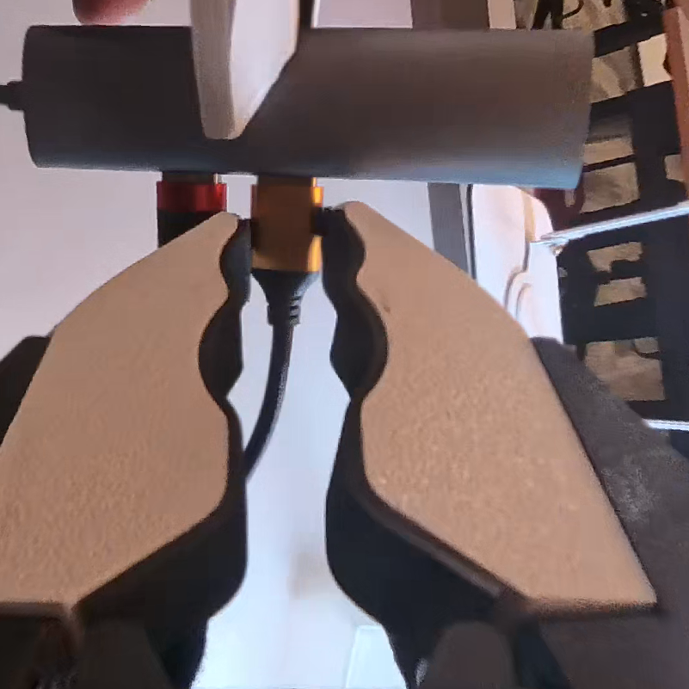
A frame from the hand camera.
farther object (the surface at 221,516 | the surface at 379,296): The surface at 379,296
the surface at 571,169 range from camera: 128 millimeters
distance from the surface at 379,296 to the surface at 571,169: 51 millimeters
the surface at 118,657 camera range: 61 millimeters
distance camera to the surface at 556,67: 123 millimeters
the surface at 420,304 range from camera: 103 millimeters
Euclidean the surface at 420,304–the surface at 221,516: 45 millimeters
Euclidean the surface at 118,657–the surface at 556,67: 114 millimeters
